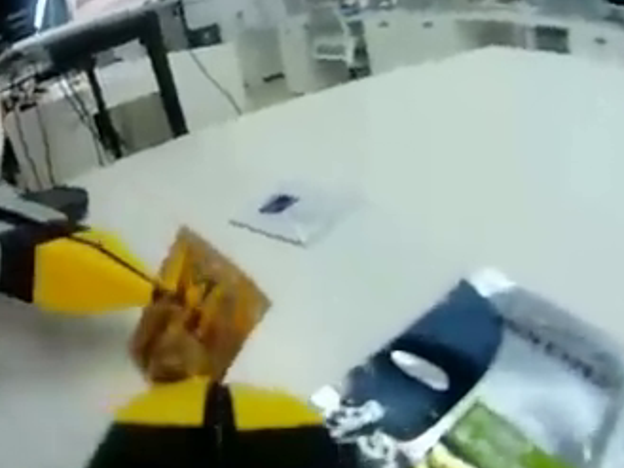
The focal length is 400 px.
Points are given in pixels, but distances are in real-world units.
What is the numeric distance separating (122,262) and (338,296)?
10.4cm

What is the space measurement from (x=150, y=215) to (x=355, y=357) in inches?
8.03

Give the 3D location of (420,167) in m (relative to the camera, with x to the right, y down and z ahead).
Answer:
(0.090, -0.052, 0.315)

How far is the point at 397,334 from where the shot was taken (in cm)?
17.3

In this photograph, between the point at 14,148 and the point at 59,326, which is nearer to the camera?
the point at 59,326

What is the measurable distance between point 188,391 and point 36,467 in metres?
0.084

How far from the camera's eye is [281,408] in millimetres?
101

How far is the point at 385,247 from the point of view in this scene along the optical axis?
22.8 centimetres

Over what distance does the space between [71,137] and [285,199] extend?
5.115ft

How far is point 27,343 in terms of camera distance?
0.563 ft

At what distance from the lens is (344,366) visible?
15.9 cm

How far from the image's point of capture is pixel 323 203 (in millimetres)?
279

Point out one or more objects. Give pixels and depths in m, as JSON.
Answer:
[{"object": "gold sachet", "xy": [200, 309], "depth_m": 0.139}, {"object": "stand", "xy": [120, 33], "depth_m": 0.518}]

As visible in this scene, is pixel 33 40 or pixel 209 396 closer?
pixel 209 396

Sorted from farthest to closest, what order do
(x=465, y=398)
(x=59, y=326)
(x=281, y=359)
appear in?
(x=59, y=326) → (x=281, y=359) → (x=465, y=398)

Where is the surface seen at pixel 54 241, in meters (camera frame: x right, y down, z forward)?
(-0.105, 0.004, 0.140)

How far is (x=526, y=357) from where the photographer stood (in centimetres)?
14.6

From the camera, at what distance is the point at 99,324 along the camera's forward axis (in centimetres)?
18.6
